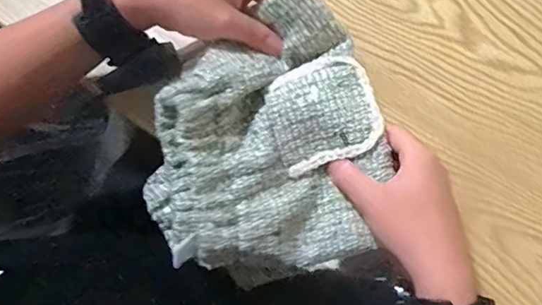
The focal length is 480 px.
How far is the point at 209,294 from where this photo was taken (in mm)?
470

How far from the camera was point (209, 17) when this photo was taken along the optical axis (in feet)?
1.272

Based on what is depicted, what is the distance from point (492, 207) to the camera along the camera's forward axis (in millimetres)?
448

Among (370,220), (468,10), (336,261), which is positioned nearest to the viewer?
(370,220)

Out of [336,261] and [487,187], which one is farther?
[487,187]

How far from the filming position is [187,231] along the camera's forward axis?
1.263 ft

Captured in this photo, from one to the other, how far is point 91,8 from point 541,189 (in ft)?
1.407

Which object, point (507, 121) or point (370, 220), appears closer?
point (370, 220)

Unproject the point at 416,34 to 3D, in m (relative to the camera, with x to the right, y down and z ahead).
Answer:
(0.149, -0.121, 0.491)

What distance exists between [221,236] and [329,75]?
15.7 centimetres

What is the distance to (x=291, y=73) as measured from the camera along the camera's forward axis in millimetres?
405

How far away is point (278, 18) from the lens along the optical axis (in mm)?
397

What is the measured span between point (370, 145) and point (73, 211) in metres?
0.283

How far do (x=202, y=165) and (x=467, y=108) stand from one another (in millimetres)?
269

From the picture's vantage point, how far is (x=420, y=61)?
485mm

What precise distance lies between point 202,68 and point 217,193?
0.100m

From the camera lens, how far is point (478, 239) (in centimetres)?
43.9

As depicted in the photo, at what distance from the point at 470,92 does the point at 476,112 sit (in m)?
0.022

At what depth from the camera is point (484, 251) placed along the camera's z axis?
437 millimetres

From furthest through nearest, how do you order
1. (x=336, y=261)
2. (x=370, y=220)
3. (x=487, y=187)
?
(x=487, y=187)
(x=336, y=261)
(x=370, y=220)

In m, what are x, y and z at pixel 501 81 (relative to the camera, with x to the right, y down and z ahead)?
(0.229, -0.070, 0.477)

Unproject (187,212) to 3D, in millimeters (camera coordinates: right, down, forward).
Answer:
(-65, 47, 380)

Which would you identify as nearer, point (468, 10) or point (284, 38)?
point (284, 38)
